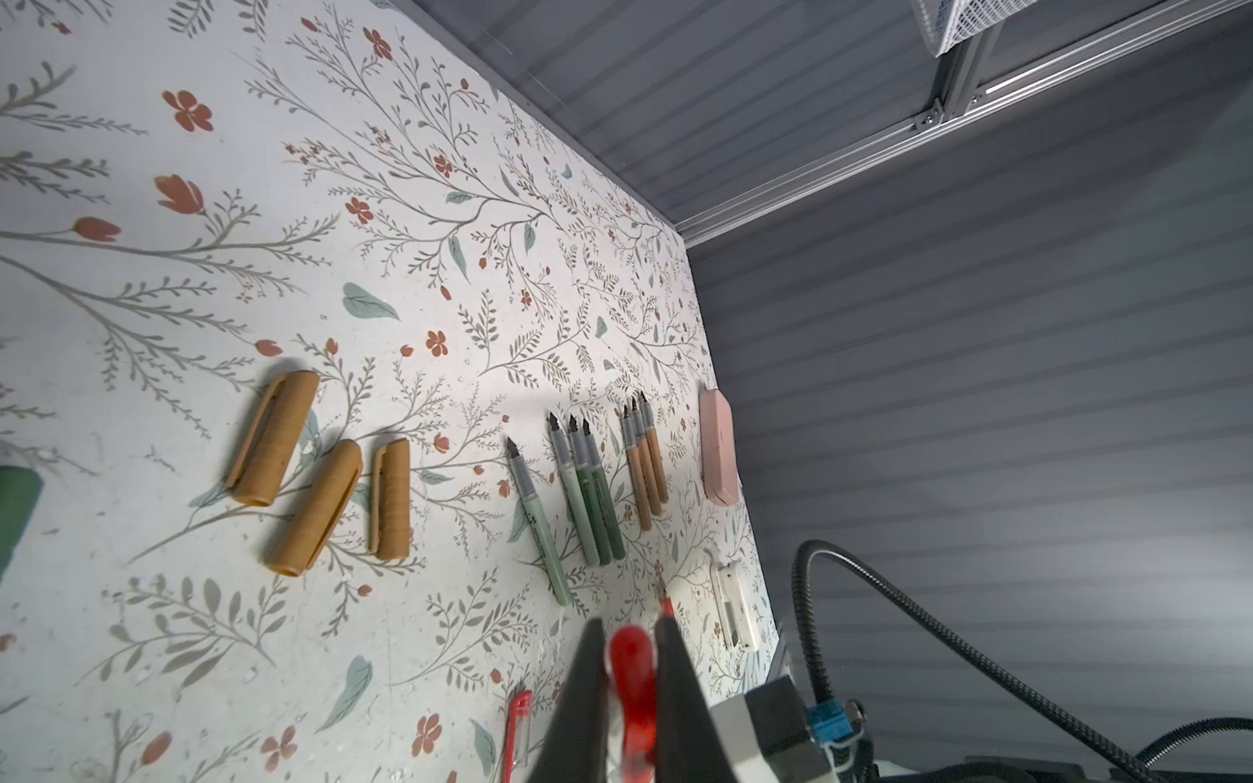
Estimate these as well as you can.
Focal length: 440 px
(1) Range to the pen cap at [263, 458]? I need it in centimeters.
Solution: Around 17.8 centimeters.
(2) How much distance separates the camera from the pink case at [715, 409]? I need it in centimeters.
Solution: Looks like 67.3 centimeters.
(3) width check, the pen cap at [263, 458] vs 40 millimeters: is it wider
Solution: No.
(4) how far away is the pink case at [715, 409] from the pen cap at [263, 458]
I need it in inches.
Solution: 22.5 inches or so.
